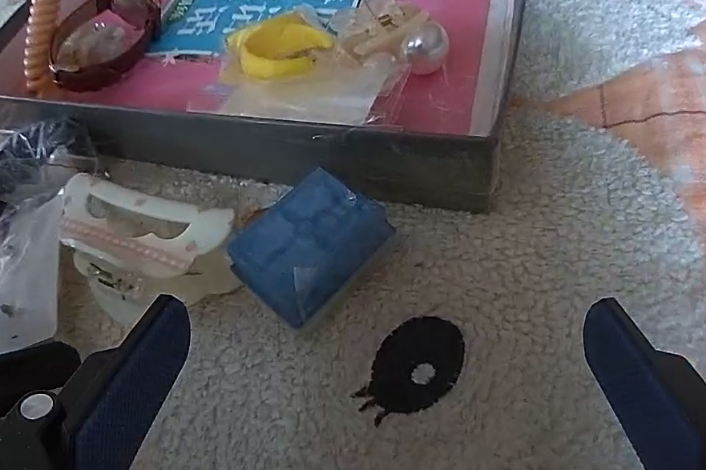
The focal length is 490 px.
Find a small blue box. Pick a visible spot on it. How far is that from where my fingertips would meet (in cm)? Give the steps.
Where the fingertips would meet: at (390, 302), depth ~ 12.9 cm
Small blue box: at (321, 235), depth ~ 13.7 cm
Forward = object depth - fingertip depth = 13.7 - 12.9 = 0.8 cm
Right of the fingertips ~ -1.9 cm
Down from the fingertips ~ -1.7 cm
Total distance = sqrt(forward**2 + right**2 + down**2) = sqrt(0.8**2 + (-1.9)**2 + (-1.7)**2) = 2.7 cm
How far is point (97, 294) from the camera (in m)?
0.151
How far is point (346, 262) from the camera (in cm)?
13.9
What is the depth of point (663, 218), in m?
0.143
